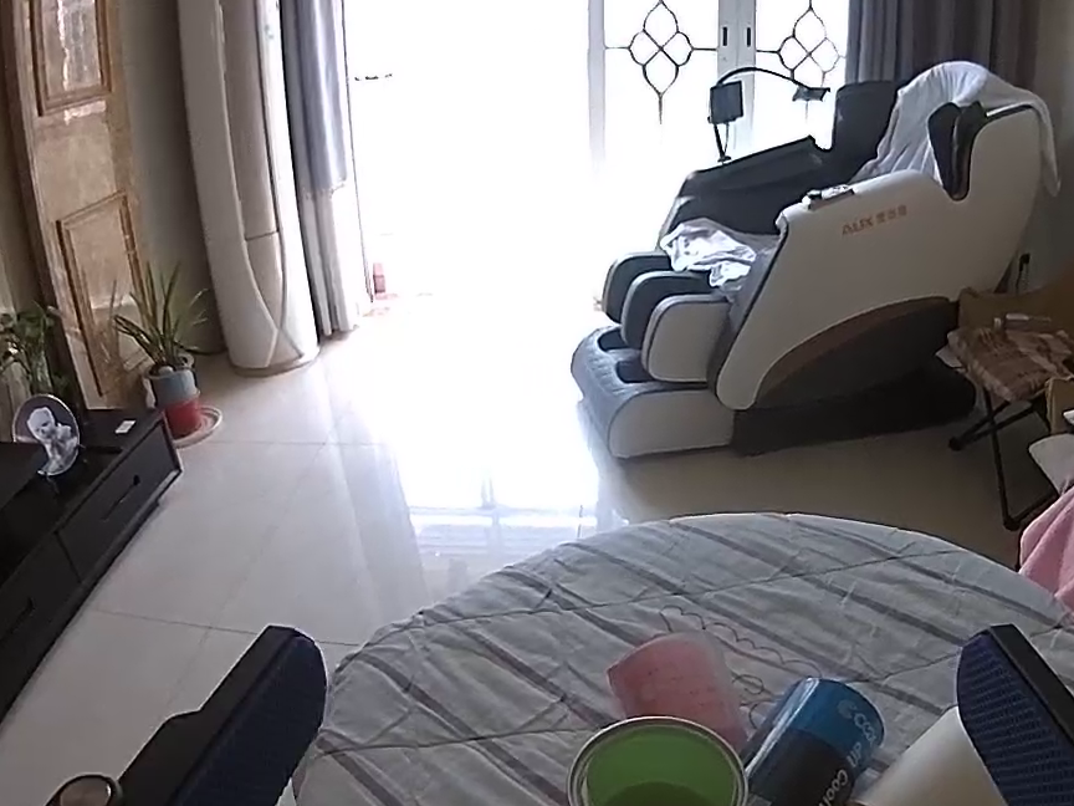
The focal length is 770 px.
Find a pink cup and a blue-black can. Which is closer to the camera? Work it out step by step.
Pink cup: at (676, 678), depth ≈ 40.5 cm
Blue-black can: at (822, 734), depth ≈ 36.5 cm
Comparison: 36.5 < 40.5
Closer: blue-black can
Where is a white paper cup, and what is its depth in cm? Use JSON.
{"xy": [932, 796], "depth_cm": 32.8}
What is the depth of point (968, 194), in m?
1.836
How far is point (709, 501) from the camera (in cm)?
189.9
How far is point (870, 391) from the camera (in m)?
2.085
